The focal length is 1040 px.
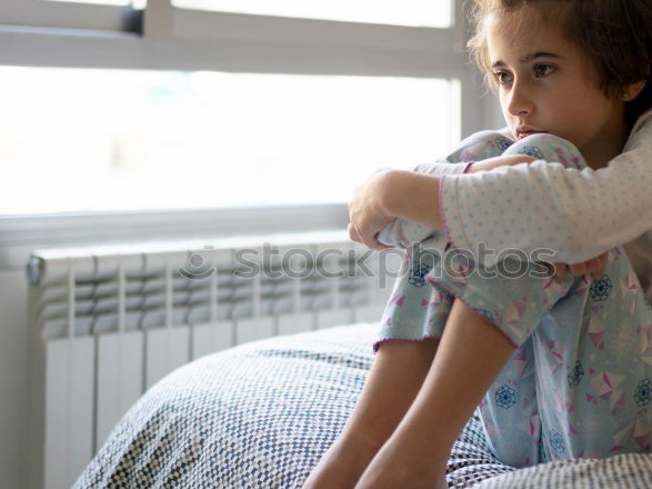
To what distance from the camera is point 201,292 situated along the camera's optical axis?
199cm

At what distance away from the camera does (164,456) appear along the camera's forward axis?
1300 millimetres

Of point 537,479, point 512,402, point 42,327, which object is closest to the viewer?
point 537,479

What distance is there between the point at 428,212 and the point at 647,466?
32cm

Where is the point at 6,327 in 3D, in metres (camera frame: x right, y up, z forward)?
(-0.56, -0.15, 1.86)

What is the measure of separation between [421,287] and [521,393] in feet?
0.56

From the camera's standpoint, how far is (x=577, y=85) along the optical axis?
3.88ft

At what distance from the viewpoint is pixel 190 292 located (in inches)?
77.9

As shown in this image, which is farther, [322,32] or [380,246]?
[322,32]

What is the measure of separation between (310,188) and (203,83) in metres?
0.37

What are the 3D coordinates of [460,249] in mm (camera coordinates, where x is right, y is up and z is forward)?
(131, -5, 1012)

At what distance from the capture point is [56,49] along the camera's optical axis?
6.26 feet

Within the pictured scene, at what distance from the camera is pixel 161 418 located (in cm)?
135

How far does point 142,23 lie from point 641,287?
3.97 feet

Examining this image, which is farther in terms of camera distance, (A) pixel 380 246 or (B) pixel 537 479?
(A) pixel 380 246

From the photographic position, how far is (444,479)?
1.00 m

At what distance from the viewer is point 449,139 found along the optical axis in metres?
2.52

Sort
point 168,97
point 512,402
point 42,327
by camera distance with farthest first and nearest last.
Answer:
point 168,97, point 42,327, point 512,402

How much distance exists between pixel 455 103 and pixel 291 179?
1.49 feet

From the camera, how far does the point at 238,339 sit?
2040 mm

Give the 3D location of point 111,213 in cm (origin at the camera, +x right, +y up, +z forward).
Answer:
(-40, 6, 199)

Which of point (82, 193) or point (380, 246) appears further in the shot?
point (82, 193)

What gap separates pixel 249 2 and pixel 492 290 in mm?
1360
